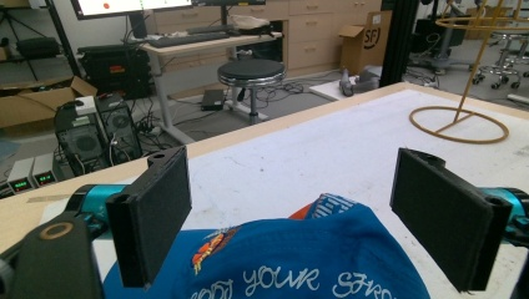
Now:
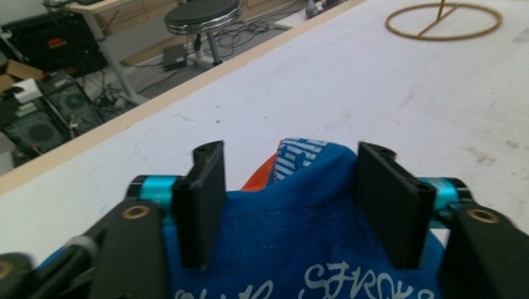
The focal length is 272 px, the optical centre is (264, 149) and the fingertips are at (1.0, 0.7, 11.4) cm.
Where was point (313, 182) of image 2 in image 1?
[350, 220]
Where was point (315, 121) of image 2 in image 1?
[341, 186]
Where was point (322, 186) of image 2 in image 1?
[357, 224]
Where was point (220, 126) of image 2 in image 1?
[263, 174]
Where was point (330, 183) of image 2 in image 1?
[362, 223]
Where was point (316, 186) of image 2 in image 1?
[352, 223]
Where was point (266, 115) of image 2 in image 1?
[302, 172]
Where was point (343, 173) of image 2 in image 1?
[371, 220]
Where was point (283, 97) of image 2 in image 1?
[317, 161]
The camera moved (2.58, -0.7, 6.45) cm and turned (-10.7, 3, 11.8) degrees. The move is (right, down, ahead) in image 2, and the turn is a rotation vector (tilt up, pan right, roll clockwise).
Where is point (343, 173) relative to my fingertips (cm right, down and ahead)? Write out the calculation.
Same point in image 1: (371, 220)
Lens distortion: small, but there's too little parallax to triangulate reliably
Depth ≈ 10.9 cm
Right of the camera = (x - centre x) · depth / focal length = (343 - 264) · 10.9 / 272 = 3.2 cm
Down from the camera = (y - centre y) · depth / focal length = (173 - 149) · 10.9 / 272 = 1.0 cm
Offset = (right, down, depth) - fingertips = (3.2, 1.0, 10.9) - (1.0, 0.7, 11.4) = (2.2, 0.3, -0.5) cm
Between the fingers? maybe
